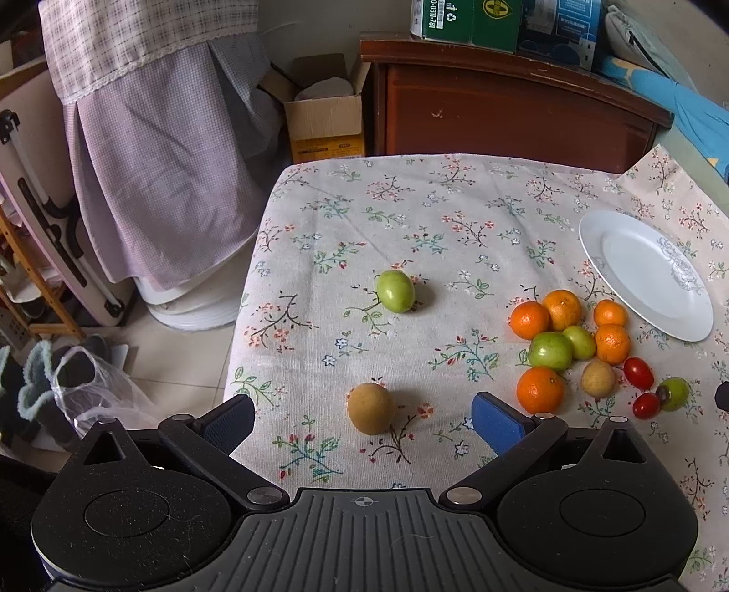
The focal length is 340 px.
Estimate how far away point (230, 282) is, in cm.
61.4
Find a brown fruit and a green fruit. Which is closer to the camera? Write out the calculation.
Brown fruit: at (370, 408), depth ≈ 18.4 cm
Green fruit: at (395, 290), depth ≈ 24.6 cm
Comparison: 18.4 < 24.6
Closer to the camera: brown fruit
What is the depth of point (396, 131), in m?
0.395
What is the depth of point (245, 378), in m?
0.217
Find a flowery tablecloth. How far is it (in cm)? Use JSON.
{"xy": [456, 219], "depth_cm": 34.1}
